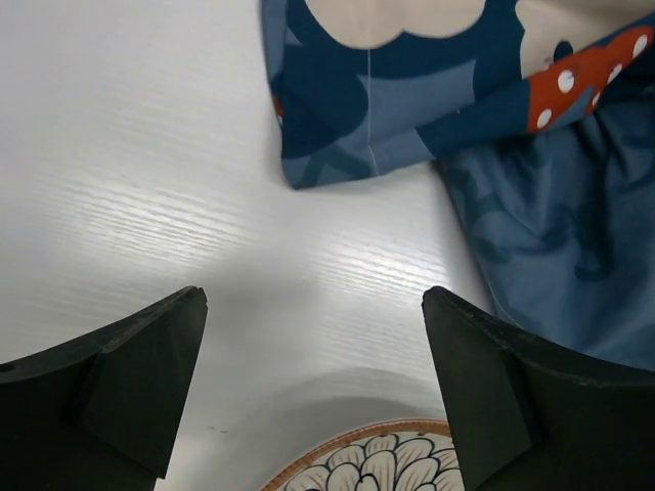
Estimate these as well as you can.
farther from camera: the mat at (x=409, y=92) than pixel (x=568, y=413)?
Yes

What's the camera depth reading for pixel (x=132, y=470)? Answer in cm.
9.7 centimeters

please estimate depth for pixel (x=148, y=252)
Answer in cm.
20.6 centimeters

